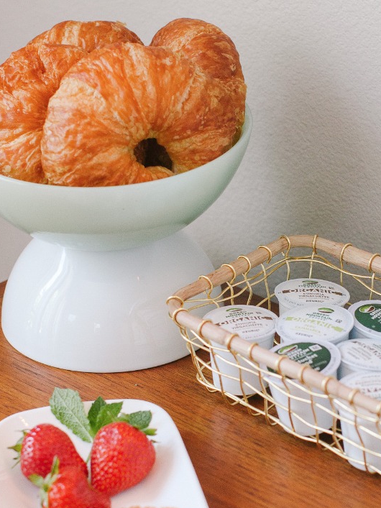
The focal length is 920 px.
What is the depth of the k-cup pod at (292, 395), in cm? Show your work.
Edge pixels: (302, 341), (302, 436)
Real size ≈ 7.4 cm
Size in the image = 436 − 341 = 95 px
Distance from the camera = focal length × real size / size in the image = 920 × 7.4 / 95 = 71.7 cm
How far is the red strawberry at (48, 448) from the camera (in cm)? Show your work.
Edge pixels: (10, 448), (75, 448)
Real size ≈ 4.6 cm
Size in the image = 75 − 10 = 65 px
Distance from the camera = focal length × real size / size in the image = 920 × 4.6 / 65 = 65.1 cm
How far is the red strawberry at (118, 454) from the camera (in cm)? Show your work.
Edge pixels: (112, 422), (112, 496)
Real size ≈ 5.2 cm
Size in the image = 496 − 422 = 74 px
Distance from the camera = focal length × real size / size in the image = 920 × 5.2 / 74 = 64.6 cm
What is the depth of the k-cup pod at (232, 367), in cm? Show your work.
Edge pixels: (239, 305), (239, 396)
Real size ≈ 7.7 cm
Size in the image = 396 − 305 = 91 px
Distance from the camera = focal length × real size / size in the image = 920 × 7.7 / 91 = 77.8 cm
